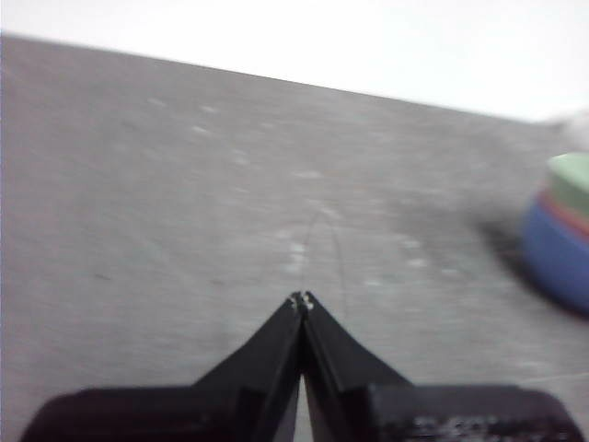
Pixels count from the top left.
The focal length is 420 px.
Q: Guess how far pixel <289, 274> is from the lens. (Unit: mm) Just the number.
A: 325
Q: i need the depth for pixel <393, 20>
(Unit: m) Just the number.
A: 0.780
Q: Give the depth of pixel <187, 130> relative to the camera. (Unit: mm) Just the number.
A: 505
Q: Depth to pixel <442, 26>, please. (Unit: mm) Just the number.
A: 811
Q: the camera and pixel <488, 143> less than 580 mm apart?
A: no
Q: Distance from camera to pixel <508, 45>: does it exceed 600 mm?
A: yes
